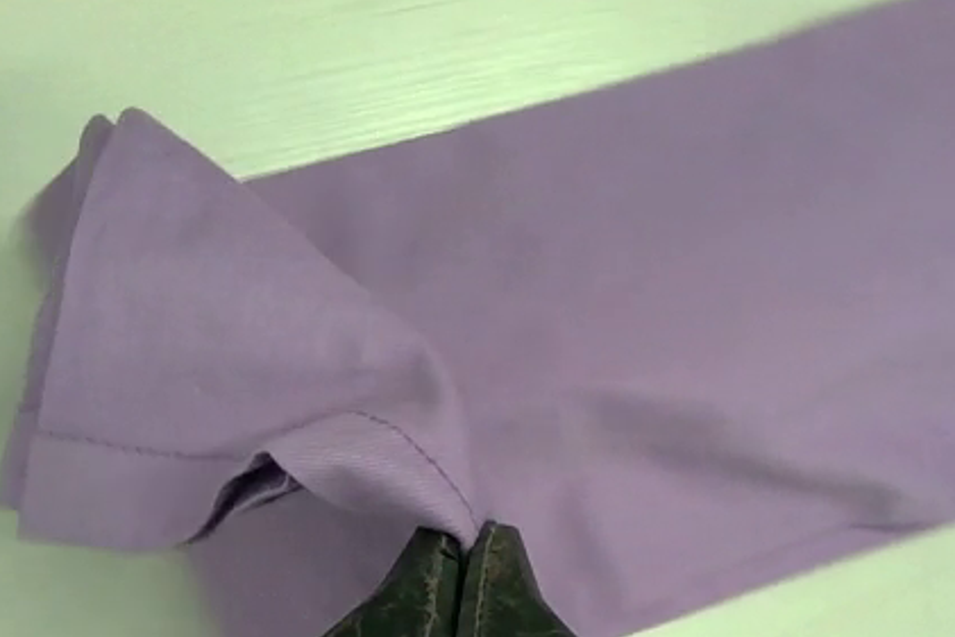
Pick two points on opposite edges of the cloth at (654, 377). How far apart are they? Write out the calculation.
Actual size ≈ 20.6 cm
Edge pixels: (602, 91), (697, 606)
Size in the image = √((697 − 602)² + (606 − 91)²) = 524 px
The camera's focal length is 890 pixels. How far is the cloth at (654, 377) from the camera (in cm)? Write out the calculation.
Distance = focal length × actual size / size in the image = 890 × 20.6 / 524 = 35.0 cm
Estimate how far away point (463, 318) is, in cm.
32.0
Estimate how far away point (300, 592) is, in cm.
30.2
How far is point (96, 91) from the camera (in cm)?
27.3
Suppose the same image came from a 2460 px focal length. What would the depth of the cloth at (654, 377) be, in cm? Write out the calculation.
Distance = focal length × actual size / size in the image = 2460 × 20.6 / 524 = 96.7 cm
